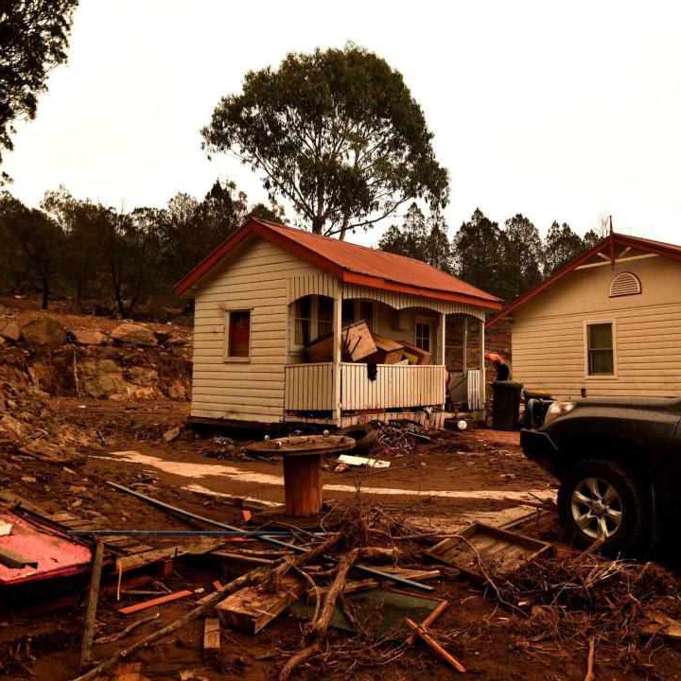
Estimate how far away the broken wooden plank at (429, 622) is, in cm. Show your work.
Endpoints: (404, 642), (448, 602)
True size ≈ 34.7 cm
Size in the image = sqrt((448 - 404)^2 + (642 - 602)^2) = 59 px
Focal length ≈ 600 px
Depth = focal length * true size / size in the image = 600 * 34.7 / 59 = 352.9 cm
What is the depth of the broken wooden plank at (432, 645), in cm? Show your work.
Endpoints: (406, 619), (464, 673)
True size ≈ 42.3 cm
Size in the image = sqrt((464 - 406)^2 + (673 - 619)^2) = 79 px
Depth = focal length * true size / size in the image = 600 * 42.3 / 79 = 321.3 cm
